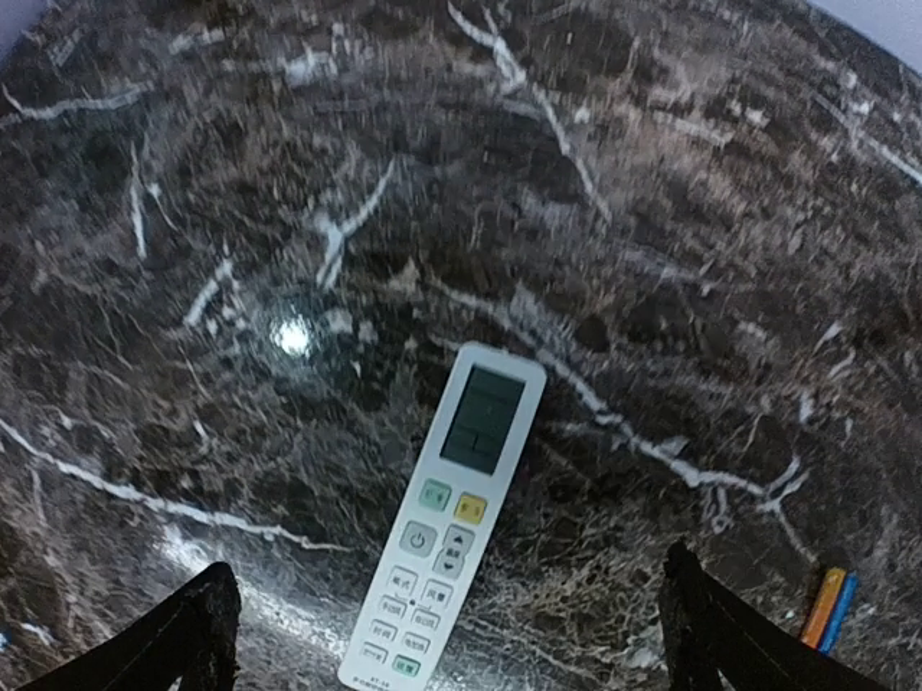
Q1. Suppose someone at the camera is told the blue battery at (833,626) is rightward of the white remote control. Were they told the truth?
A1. Yes.

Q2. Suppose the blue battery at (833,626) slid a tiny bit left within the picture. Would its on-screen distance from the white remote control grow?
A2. No.

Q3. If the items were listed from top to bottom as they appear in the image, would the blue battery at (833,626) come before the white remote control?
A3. No.

